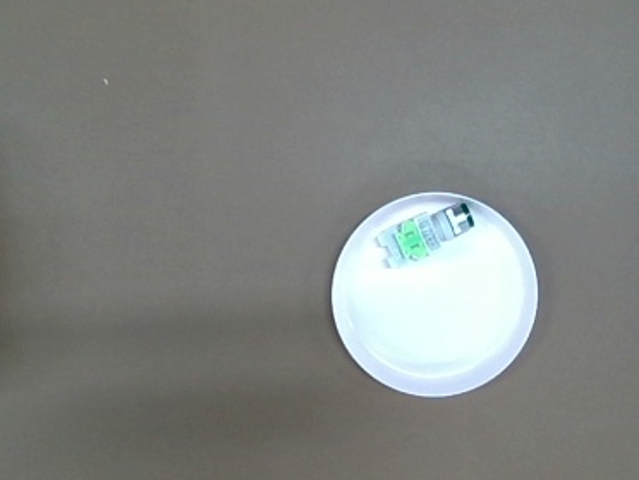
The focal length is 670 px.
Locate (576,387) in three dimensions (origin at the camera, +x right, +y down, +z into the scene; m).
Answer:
(0.240, 0.138, 0.598)

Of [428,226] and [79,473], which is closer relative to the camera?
[428,226]

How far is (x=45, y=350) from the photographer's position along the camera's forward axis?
636 mm

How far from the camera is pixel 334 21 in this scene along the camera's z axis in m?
0.602

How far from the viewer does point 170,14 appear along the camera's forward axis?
2.010 ft

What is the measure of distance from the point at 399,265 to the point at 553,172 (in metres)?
0.163

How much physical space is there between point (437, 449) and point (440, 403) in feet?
0.148

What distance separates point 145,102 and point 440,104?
0.873 ft

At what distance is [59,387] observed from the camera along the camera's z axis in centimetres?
63.6

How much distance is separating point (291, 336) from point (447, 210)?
184mm

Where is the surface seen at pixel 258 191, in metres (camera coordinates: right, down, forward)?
(-0.054, -0.043, 0.614)

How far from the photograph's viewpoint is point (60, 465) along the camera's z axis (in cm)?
64.0

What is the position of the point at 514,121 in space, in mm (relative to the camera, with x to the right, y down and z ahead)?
(175, -106, 593)

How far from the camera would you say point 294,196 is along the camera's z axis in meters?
0.611

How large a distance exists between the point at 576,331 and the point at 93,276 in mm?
450

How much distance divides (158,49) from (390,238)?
10.56 inches

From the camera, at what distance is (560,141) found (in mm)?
590

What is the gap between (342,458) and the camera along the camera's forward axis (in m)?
0.618

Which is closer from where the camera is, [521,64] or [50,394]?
[521,64]

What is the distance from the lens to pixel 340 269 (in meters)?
0.594

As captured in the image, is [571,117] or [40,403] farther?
[40,403]
